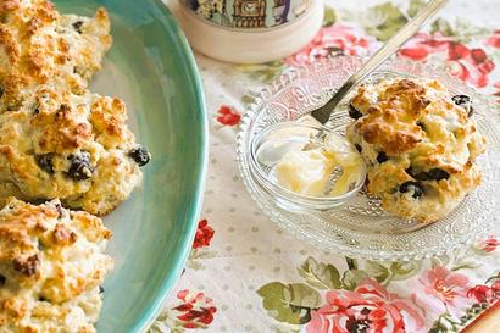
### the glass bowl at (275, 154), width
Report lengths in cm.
It's about 5 centimetres across.

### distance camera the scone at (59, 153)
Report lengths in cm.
62 centimetres.

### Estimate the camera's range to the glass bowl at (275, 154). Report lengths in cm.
About 65 centimetres.

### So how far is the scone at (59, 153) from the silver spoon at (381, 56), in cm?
Close to 18 centimetres.

